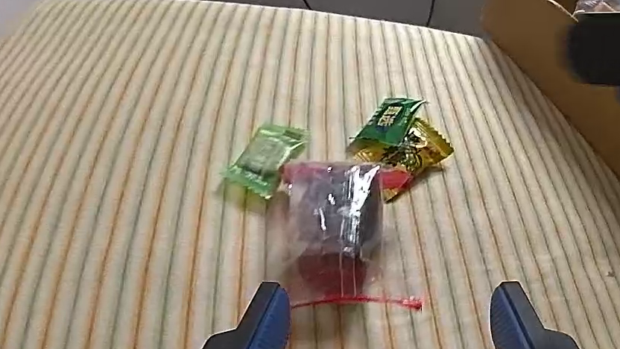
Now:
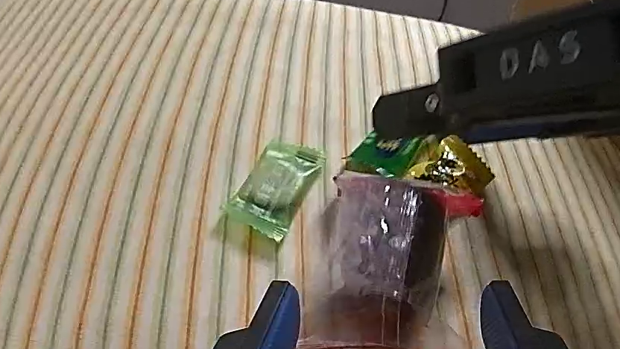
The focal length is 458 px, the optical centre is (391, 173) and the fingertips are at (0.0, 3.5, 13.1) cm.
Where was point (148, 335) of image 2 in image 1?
[161, 270]
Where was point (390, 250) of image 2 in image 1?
[340, 217]
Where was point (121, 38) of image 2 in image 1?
[136, 41]
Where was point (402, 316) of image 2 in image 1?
[356, 271]
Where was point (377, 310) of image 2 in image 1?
[334, 269]
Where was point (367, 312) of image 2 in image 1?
[326, 272]
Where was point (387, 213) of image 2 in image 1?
[332, 189]
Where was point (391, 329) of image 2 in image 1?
[348, 283]
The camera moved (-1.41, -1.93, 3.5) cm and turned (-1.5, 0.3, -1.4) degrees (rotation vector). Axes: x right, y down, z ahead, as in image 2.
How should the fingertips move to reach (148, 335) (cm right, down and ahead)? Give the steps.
In image 1: (161, 270)
Lens distortion: too large to triangulate
Estimated depth: about 11.9 cm
Right of the camera: about -7.4 cm
Down from the camera: about 4.9 cm
Offset = (right, down, depth) - fingertips = (-7.4, 4.9, 11.9) - (0.0, 3.5, 13.1) = (-7.4, 1.4, -1.2) cm
Between the fingers? no
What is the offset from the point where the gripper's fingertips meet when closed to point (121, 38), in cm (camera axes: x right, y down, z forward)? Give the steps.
In image 1: (136, 41)
Lens distortion: too large to triangulate
Estimated depth: about 19.8 cm
Right of the camera: about -13.8 cm
Down from the camera: about -6.9 cm
Offset = (right, down, depth) - fingertips = (-13.8, -6.9, 19.8) - (0.0, 3.5, 13.1) = (-13.8, -10.4, 6.7) cm
Between the fingers? no
